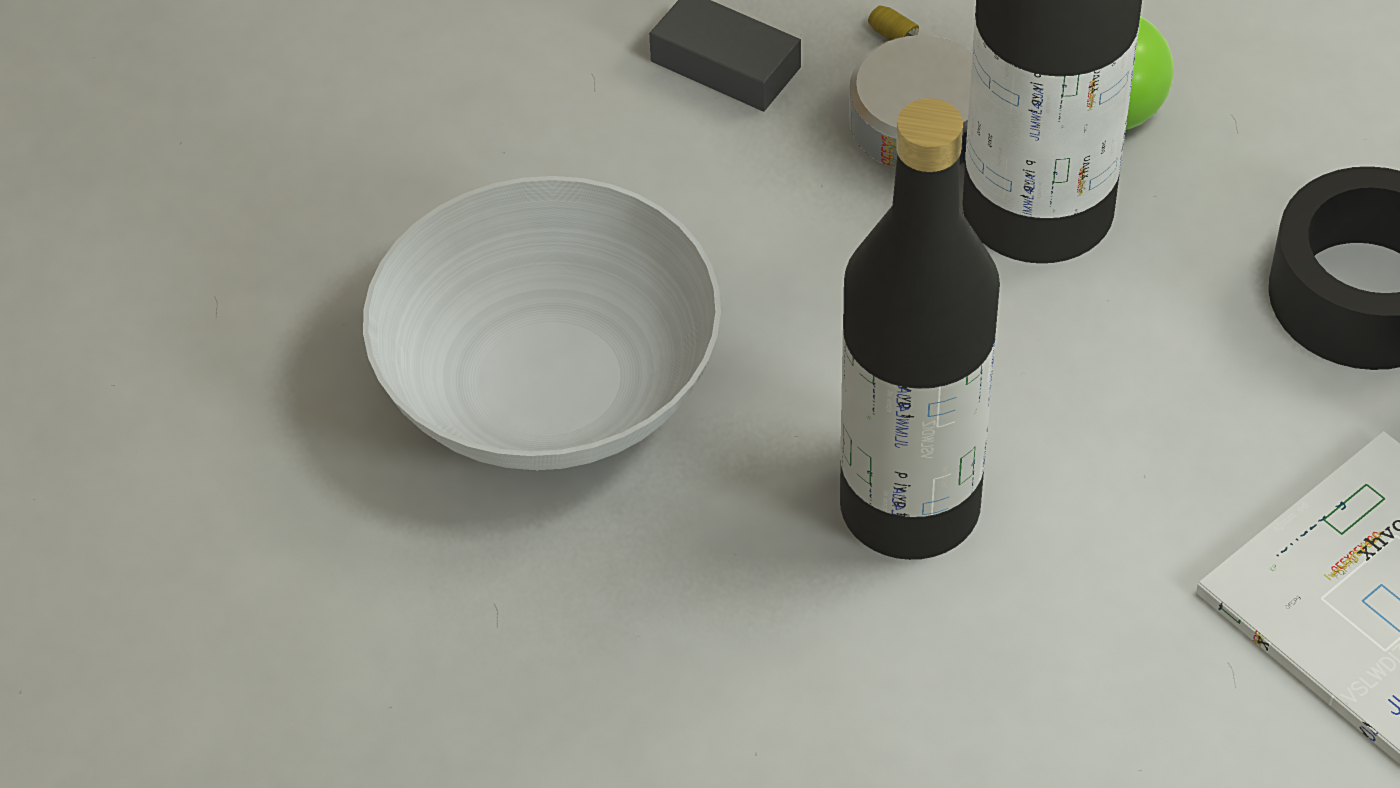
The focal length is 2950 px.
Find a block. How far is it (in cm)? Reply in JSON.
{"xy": [726, 51], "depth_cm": 175.6}
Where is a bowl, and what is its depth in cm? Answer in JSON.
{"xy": [542, 321], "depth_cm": 166.3}
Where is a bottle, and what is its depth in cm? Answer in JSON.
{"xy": [918, 354], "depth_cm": 142.3}
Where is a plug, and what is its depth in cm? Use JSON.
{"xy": [892, 23], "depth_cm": 178.2}
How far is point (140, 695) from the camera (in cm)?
152.6
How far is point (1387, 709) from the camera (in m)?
1.490
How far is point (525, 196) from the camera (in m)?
1.654
